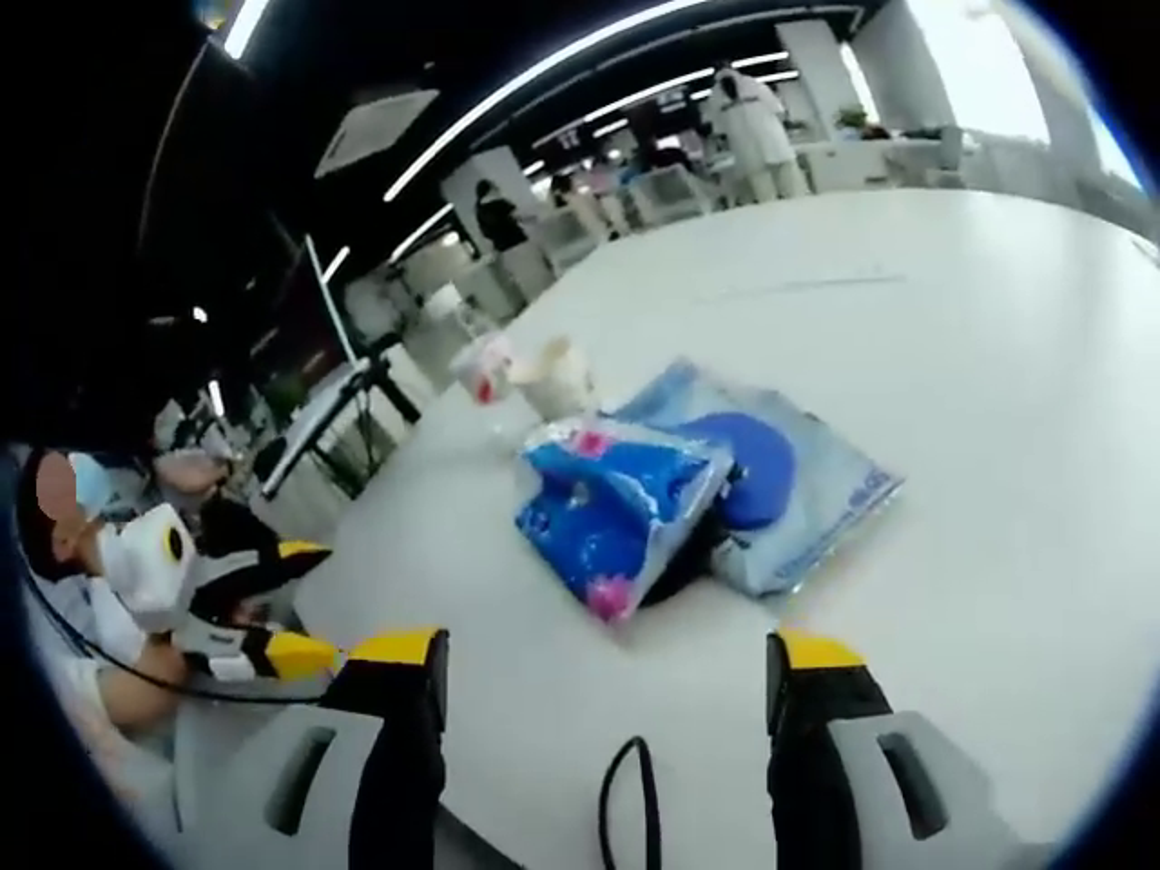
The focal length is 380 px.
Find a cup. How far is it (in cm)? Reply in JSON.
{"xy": [553, 381], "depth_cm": 30.0}
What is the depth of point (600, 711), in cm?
16.7
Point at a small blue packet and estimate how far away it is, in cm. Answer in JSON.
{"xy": [626, 493], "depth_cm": 19.6}
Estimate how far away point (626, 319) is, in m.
0.524
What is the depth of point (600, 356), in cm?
46.8
